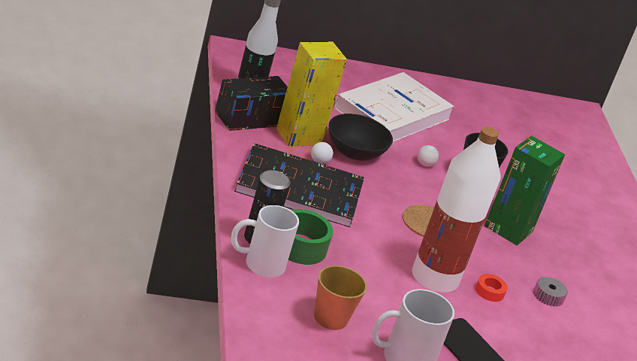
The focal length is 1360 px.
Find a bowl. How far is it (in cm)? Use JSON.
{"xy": [359, 136], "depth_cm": 271.6}
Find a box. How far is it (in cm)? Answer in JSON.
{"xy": [311, 93], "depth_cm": 258.0}
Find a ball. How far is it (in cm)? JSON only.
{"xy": [321, 153], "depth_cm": 259.0}
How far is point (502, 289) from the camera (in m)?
2.39
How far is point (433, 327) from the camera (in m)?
2.12
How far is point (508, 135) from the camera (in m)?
2.89
